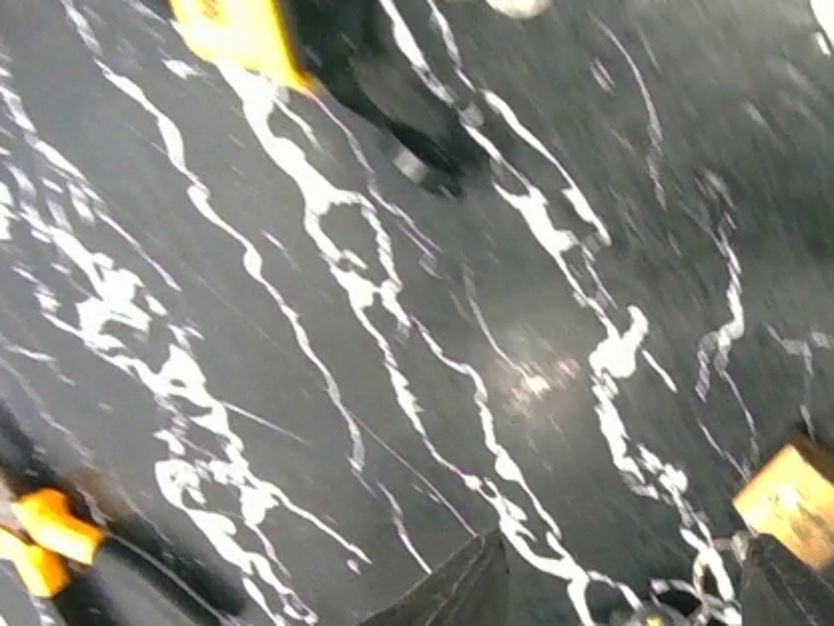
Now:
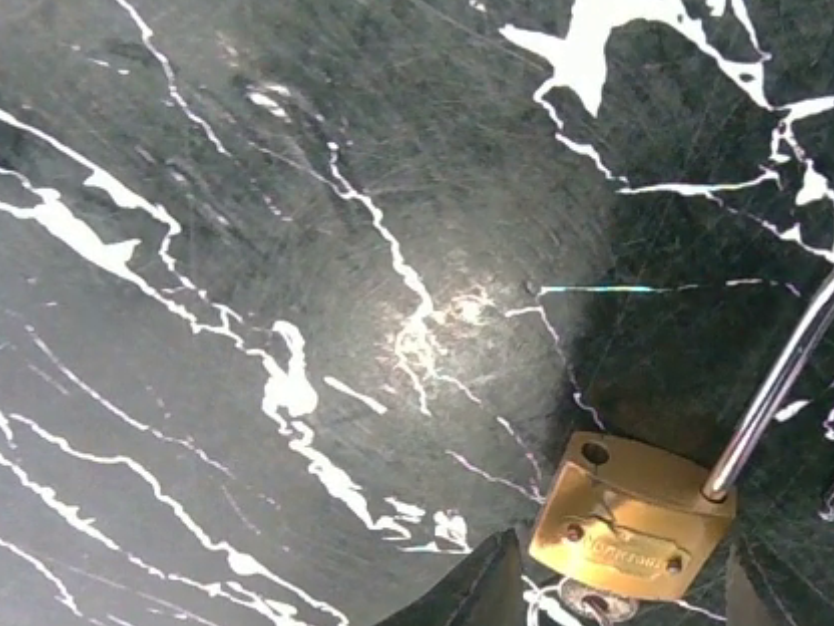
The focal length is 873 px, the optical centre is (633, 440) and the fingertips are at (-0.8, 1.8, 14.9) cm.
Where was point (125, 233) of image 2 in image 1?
[569, 227]
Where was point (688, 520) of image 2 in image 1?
out of view
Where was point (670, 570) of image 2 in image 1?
[828, 544]
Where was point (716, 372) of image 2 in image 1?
out of view
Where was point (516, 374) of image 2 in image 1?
[772, 384]
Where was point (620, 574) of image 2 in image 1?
[795, 537]
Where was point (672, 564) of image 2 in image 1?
[831, 541]
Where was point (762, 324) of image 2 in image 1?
out of view
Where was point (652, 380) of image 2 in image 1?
out of view
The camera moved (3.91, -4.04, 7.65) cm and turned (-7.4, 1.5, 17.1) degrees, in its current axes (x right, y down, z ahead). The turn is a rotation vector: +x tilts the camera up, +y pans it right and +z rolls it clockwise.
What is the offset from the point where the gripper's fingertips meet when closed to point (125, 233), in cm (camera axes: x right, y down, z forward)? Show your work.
In image 1: (569, 227)
Lens distortion: small
Without the rotation = (569, 227) rotated by (7.4, -1.5, -17.1) degrees = (464, 137)
Disparity in x = 464 - 125 = 339 px
Pixels from centre = 464 - 633 = -169 px
Depth = (focal length × move right - pixels from centre × move ahead) / disparity = (873 × 3.91 - (-169) × 7.65) / 339 = (3413.43 - (-1292.85)) / 339 = 4706.28 / 339 = 13.9 cm
Right of the camera = (x - centre x) × depth / focal length = (125 - 633) × 13.9 / 873 = -8.1 cm
Down from the camera = (y - centre y) × depth / focal length = (233 - 440) × 13.9 / 873 = -3.3 cm
From the fingertips = (right, down, depth) - fingertips = (-8.1, -3.3, 13.9) - (-0.8, 1.8, 14.9) = (-7.3, -5.1, -1.0) cm
If I closed now, would that point be between the fingertips? no
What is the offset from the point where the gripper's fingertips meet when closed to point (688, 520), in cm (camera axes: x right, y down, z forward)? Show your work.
In image 1: out of view, so can't triangulate
Depth by eye ≈ 14.4 cm
Right of the camera = (x - centre x) × depth / focal length = (688 - 633) × 14.4 / 873 = 0.9 cm
Down from the camera = (y - centre y) × depth / focal length = (520 - 440) × 14.4 / 873 = 1.3 cm
From the fingertips = (right, down, depth) - fingertips = (0.9, 1.3, 14.4) - (-0.8, 1.8, 14.9) = (1.7, -0.5, -0.5) cm
If I closed now, would that point be between the fingertips? yes
